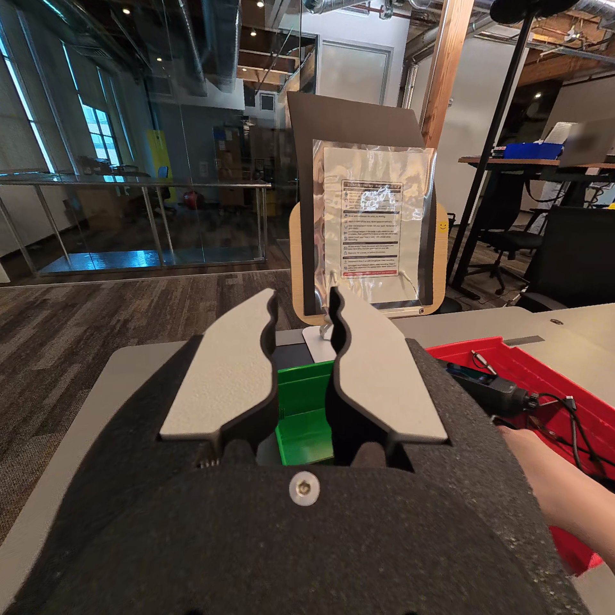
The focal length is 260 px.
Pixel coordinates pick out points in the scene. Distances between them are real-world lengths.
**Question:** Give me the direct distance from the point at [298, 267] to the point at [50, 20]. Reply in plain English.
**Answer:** The vector from the point at [298, 267] to the point at [50, 20] has a length of 6.21 meters.

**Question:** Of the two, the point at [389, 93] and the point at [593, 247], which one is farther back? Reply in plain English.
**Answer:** Between the point at [593, 247] and the point at [389, 93], the one that lies farther from the camera is the point at [389, 93].

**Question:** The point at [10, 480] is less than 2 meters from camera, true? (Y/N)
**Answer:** Y

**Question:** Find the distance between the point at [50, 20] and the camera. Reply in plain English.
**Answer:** In this image, the depth of the point at [50, 20] is roughly 3.63 meters.

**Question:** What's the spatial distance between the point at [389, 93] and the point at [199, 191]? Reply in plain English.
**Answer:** Taking depth into account, the point at [389, 93] and the point at [199, 191] are 2.99 meters apart.

